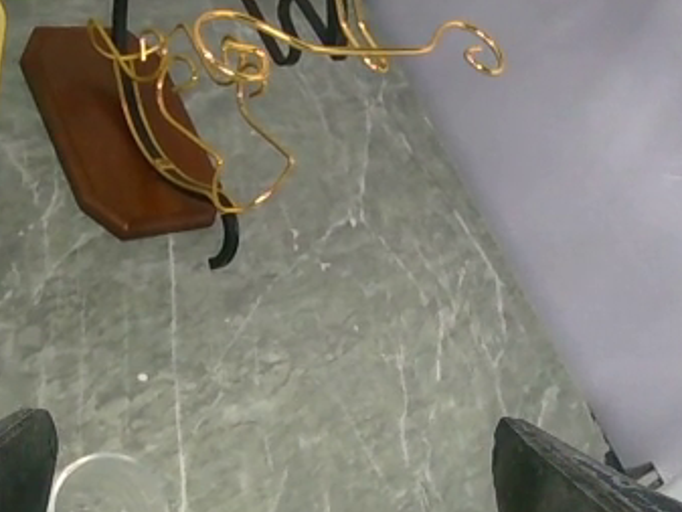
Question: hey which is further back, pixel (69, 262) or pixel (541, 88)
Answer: Pixel (541, 88).

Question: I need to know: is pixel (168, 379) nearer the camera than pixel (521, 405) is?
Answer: Yes.

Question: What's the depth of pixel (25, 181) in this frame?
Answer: Approx. 62.1 cm.

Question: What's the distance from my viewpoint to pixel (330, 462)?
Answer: Approx. 65.0 cm.

